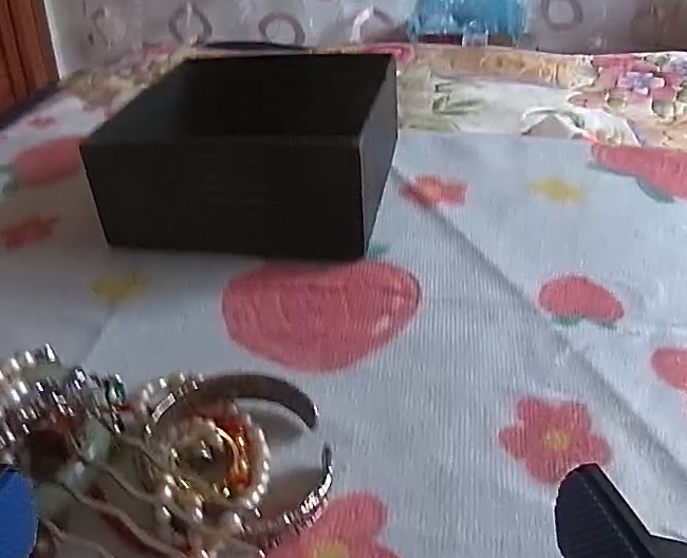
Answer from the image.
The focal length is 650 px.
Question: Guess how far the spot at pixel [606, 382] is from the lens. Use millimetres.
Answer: 213 mm

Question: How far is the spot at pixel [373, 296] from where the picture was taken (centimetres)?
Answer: 26 cm

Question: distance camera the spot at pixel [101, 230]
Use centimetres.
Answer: 32 cm

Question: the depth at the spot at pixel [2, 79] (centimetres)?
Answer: 124 cm

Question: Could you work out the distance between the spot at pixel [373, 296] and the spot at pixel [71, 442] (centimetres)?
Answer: 13 cm

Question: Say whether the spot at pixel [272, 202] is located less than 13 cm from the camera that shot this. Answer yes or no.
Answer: no

